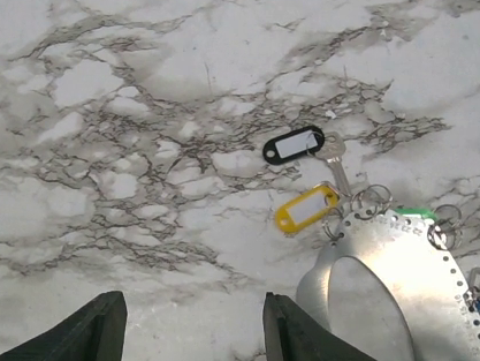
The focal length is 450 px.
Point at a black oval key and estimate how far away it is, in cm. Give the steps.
Position in the image: (304, 142)
Opposite edges: (263, 155), (323, 136)
Apparent size = sqrt((323 - 263)**2 + (155 - 136)**2) = 63 px
Real size ~ 4.8 cm
Distance from the camera = focal length * real size / apparent size = 450 * 4.8 / 63 = 34.3 cm
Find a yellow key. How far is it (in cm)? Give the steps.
Position in the image: (296, 215)
Opposite edges: (277, 226), (337, 190)
Apparent size = sqrt((337 - 277)**2 + (226 - 190)**2) = 70 px
Real size ~ 5.2 cm
Distance from the camera = focal length * real size / apparent size = 450 * 5.2 / 70 = 33.4 cm
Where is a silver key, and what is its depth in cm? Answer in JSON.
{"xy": [334, 149], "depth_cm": 34.6}
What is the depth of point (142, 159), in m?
0.355
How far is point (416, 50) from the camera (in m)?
0.363
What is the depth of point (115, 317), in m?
0.139
